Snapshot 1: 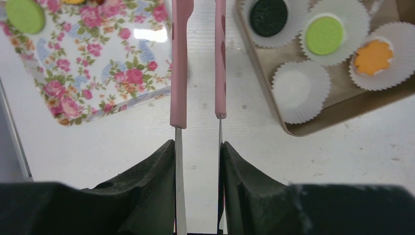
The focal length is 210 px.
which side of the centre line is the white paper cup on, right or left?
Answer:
right
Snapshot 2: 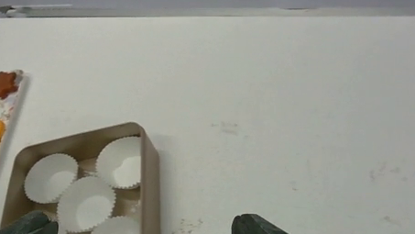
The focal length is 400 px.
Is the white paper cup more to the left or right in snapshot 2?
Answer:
left
